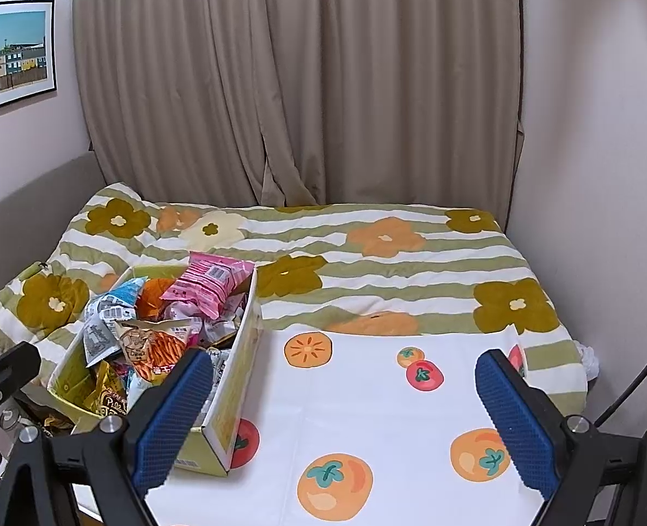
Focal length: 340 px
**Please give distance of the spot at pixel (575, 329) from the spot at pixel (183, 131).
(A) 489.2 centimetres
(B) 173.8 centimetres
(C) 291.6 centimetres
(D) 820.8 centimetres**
(B) 173.8 centimetres

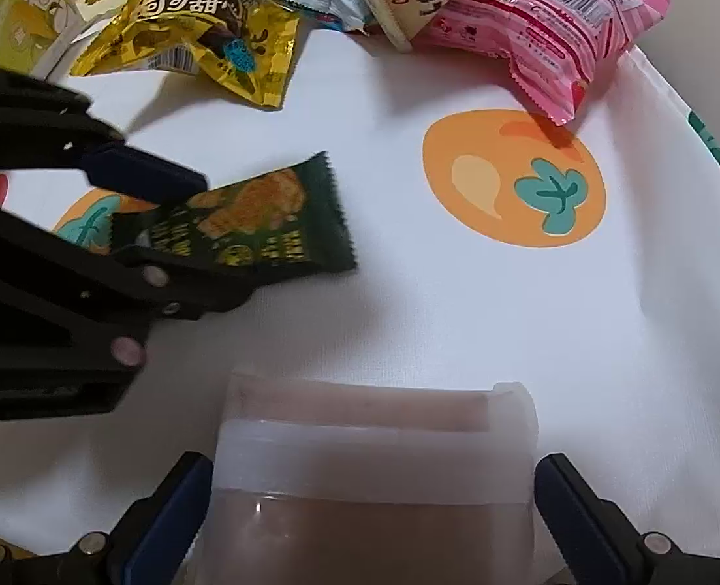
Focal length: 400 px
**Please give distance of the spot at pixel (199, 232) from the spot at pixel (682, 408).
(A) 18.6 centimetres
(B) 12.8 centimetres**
(A) 18.6 centimetres

